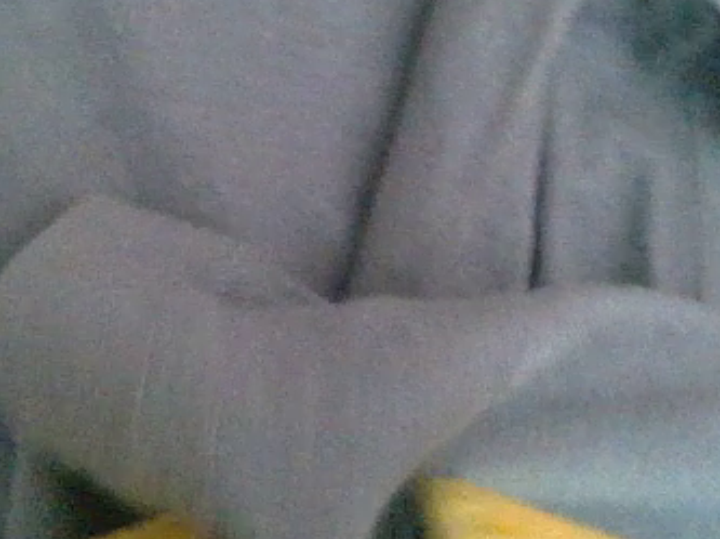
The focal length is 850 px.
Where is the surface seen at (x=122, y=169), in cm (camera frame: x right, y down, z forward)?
(-3.8, -1.6, 13.3)

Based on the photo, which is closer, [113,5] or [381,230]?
[113,5]

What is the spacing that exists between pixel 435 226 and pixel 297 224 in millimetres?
27

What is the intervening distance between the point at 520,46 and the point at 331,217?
1.99 inches

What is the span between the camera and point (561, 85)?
0.186 metres

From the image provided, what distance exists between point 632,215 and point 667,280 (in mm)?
17

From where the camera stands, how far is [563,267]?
0.184 m

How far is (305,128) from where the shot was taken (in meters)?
0.153

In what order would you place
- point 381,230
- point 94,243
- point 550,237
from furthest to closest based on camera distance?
point 550,237, point 381,230, point 94,243

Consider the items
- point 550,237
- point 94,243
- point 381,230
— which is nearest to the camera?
point 94,243

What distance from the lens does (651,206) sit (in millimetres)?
203

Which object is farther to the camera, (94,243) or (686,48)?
(686,48)

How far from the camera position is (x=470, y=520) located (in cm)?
8.1

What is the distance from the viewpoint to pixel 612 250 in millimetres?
195

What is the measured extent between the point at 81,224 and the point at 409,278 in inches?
2.42

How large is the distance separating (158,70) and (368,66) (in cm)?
4.3

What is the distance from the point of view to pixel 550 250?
0.183 metres

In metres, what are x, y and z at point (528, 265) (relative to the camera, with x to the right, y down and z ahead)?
(0.035, -0.001, 0.178)

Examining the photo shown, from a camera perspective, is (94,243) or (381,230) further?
(381,230)

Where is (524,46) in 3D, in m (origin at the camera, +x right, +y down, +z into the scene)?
(0.032, -0.044, 0.166)

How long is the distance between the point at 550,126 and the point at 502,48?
0.088 feet

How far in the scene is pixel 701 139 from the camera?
21.3 cm

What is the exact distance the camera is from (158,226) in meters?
0.126
